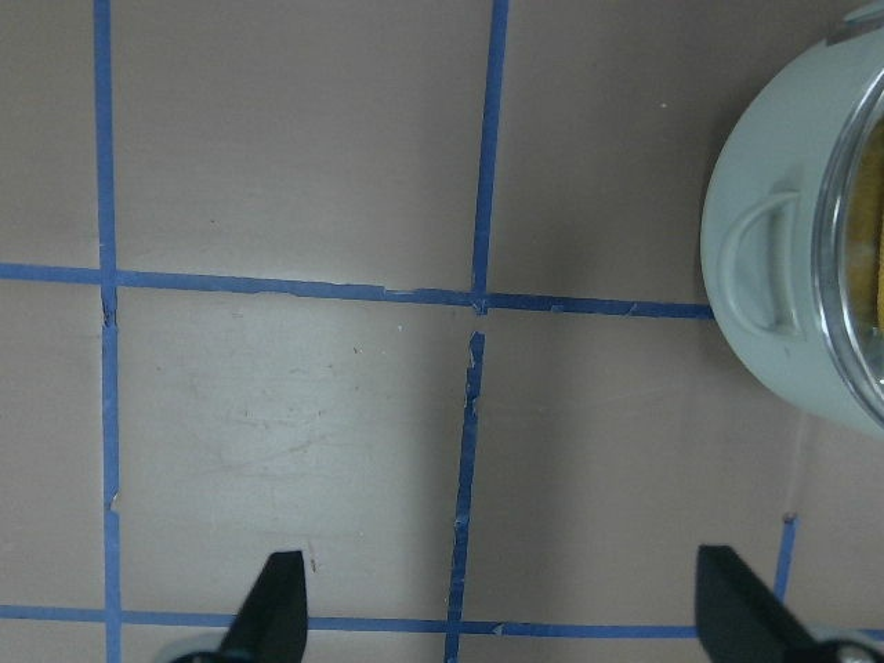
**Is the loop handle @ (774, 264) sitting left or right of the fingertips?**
From what I can see, right.

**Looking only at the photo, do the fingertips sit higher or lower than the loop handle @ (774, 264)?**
The fingertips are lower in the photo.

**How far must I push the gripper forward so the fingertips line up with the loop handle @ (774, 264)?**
About 16.4 centimeters.

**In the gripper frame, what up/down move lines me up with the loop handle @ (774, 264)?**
It's 7.4 centimeters up in the gripper's frame.

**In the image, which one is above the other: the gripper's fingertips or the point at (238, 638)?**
The gripper's fingertips appear above the point at (238, 638) in the image.

